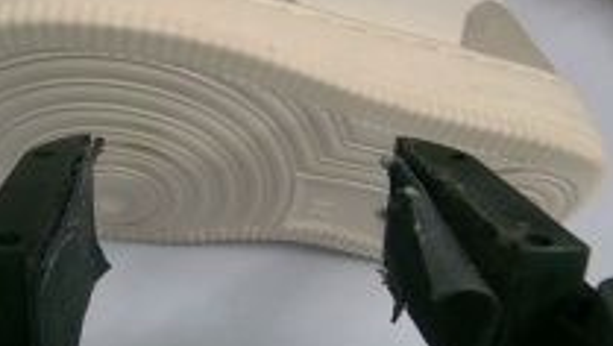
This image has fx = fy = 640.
How far off is the spot at (394, 65) from whoever took this picture? Answer in cm.
approx. 13.6 cm
How far off is the spot at (168, 118) from whoever took this picture? Answer in cm.
approx. 12.9 cm
How far off is the spot at (344, 4) from whoever took this picture? Answer in cm.
approx. 13.9 cm
How far off is the spot at (30, 265) from whoever took this picture? Answer in cm.
approx. 6.7 cm
